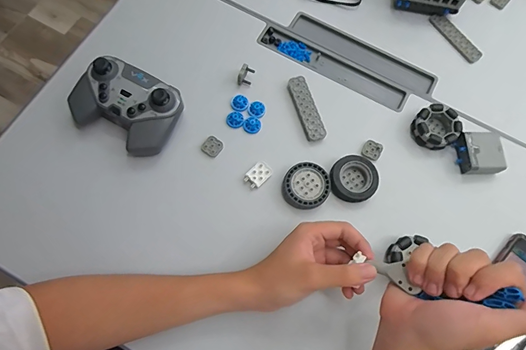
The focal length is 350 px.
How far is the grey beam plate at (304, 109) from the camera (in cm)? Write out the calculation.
Endpoints: (293, 77), (319, 141)
Physical size ≈ 9.9 cm
Size in the image = √((319 − 293)² + (141 − 77)²) = 69 px
Distance from the camera = focal length × physical size / size in the image = 350 × 9.9 / 69 = 50.2 cm
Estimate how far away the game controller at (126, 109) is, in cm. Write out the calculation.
Endpoints: (77, 81), (172, 132)
Physical size ≈ 14.4 cm
Size in the image = √((172 − 77)² + (132 − 81)²) = 108 px
Distance from the camera = focal length × physical size / size in the image = 350 × 14.4 / 108 = 46.7 cm
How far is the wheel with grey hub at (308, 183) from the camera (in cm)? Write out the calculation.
Endpoints: (281, 187), (330, 187)
Physical size ≈ 6.5 cm
Size in the image = 330 − 281 = 49 px
Distance from the camera = focal length × physical size / size in the image = 350 × 6.5 / 49 = 46.4 cm
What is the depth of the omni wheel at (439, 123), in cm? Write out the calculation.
Endpoints: (410, 127), (462, 127)
Physical size ≈ 7.4 cm
Size in the image = 462 − 410 = 52 px
Distance from the camera = focal length × physical size / size in the image = 350 × 7.4 / 52 = 49.8 cm
